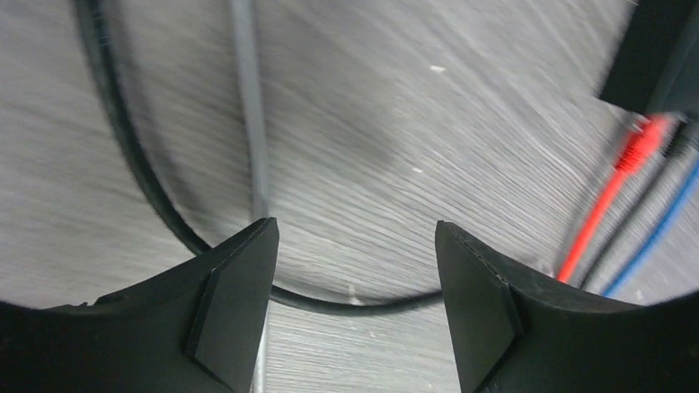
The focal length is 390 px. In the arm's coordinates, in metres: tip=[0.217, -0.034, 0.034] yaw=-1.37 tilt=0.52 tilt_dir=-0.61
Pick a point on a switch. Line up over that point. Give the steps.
Switch: pixel (683, 34)
Going straight down, the gripper lands at: (335, 197)
Gap right in the picture ≈ 0.137 m
Gap up in the picture ≈ 0.064 m
Picture right, in the arm's axes = (cos(yaw), sin(yaw)) = (cos(-1.37), sin(-1.37)) = (0.199, -0.980)
Picture up, in the arm's axes = (-sin(yaw), cos(yaw)) = (0.980, 0.199)
Move = gap right × picture right + gap up × picture up = 0.137 × (0.199, -0.980) + 0.064 × (0.980, 0.199) = (0.090, -0.122) m
New position = tip + move = (0.217, -0.034) + (0.090, -0.122) = (0.307, -0.156) m
Length of the move = √(0.090² + (-0.122)²) = 0.152 m
Lined up to begin with (within 0.02 m)? 0.152 ≥ 0.02, so no
